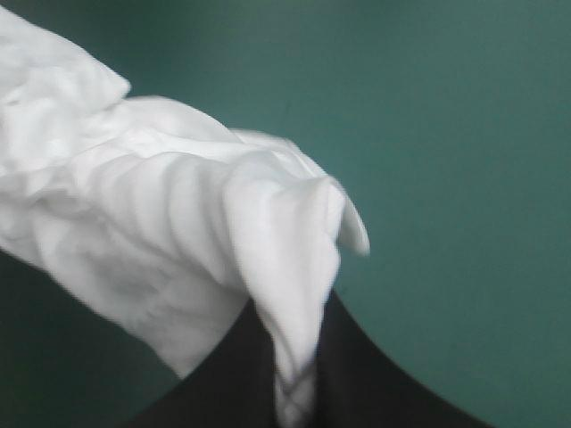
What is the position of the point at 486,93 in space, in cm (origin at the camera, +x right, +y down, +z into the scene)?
(17.8, -8.8, 39.2)

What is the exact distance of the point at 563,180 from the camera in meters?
0.37

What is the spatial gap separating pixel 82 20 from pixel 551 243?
42.9 centimetres

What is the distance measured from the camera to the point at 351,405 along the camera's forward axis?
6.4cm

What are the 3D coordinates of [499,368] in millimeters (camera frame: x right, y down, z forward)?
(158, 130, 328)

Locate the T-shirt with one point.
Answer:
(170,232)

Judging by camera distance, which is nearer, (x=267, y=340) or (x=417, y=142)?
(x=267, y=340)

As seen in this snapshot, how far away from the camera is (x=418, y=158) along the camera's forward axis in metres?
0.37

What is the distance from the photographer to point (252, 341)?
85 mm

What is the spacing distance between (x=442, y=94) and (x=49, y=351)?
367 millimetres

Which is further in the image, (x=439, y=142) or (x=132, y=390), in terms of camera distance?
(x=439, y=142)

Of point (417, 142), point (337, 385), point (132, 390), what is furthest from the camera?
point (417, 142)

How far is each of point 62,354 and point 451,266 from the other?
291mm

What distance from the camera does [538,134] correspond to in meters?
0.38

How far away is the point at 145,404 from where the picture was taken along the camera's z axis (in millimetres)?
296

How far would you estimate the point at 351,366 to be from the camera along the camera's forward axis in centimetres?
7.7

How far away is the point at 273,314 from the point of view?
3.74 inches

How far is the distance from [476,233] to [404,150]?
88 millimetres
